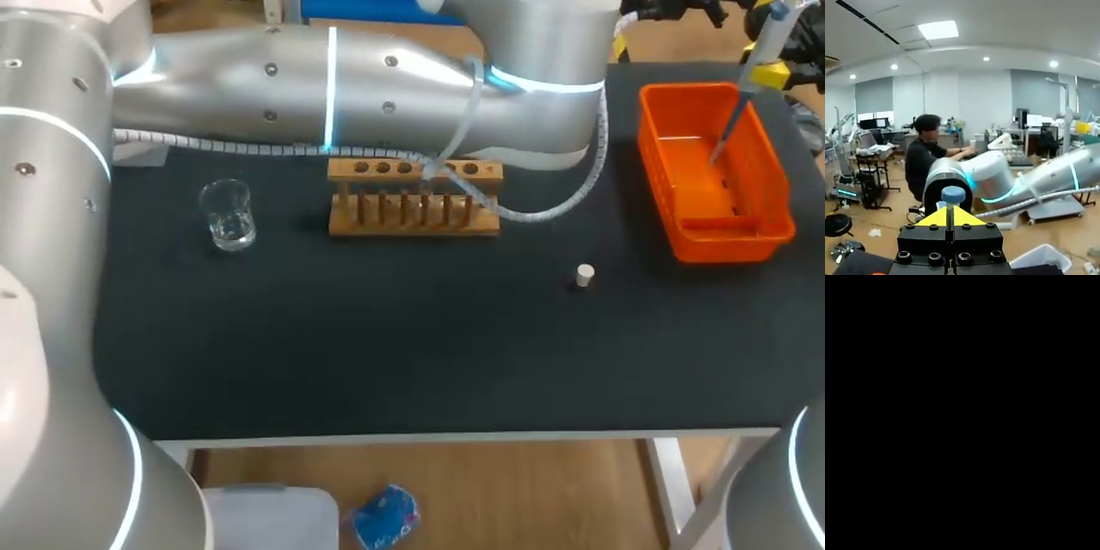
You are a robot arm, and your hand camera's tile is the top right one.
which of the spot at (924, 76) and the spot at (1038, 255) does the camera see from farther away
spot at (924, 76)
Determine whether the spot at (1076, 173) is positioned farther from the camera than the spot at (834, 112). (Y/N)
N.
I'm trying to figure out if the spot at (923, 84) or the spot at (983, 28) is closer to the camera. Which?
spot at (983, 28)
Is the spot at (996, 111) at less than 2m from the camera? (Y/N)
N.
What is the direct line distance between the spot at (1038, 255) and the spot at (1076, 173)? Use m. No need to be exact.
1.1
